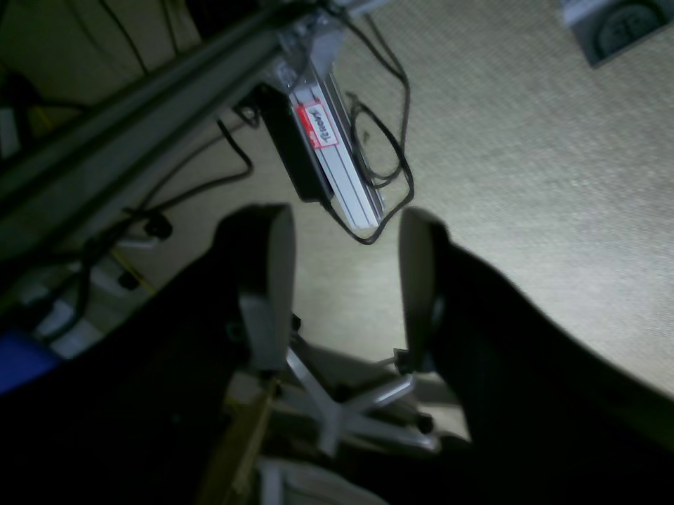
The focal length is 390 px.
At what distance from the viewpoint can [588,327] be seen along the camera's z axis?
803 millimetres

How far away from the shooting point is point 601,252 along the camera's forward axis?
69.3cm

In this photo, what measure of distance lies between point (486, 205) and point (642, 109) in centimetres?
26.3

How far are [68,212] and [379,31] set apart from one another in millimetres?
531

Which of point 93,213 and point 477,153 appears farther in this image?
point 477,153

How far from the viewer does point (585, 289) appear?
0.751 meters

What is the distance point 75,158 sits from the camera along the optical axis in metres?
0.251

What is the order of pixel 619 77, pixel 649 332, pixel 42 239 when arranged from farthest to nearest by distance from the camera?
pixel 649 332
pixel 619 77
pixel 42 239

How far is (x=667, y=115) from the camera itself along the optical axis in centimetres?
53.9

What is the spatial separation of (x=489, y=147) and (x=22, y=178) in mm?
631

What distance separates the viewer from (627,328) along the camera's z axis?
773mm

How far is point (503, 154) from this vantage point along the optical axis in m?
0.652

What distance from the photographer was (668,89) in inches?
20.49

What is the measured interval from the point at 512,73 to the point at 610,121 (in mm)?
164

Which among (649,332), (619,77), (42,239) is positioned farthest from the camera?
(649,332)

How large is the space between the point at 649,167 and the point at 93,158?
730 millimetres

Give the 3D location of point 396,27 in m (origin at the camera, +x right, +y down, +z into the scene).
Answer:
(0.091, -0.346, 0.589)

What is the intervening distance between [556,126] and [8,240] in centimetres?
68.1

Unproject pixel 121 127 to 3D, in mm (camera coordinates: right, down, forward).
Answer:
(-156, -91, 280)

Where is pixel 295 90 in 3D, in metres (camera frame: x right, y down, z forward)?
(-0.053, -0.207, 0.492)

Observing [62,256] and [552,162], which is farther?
[552,162]

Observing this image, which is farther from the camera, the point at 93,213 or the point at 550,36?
the point at 550,36

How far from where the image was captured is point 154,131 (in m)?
0.302
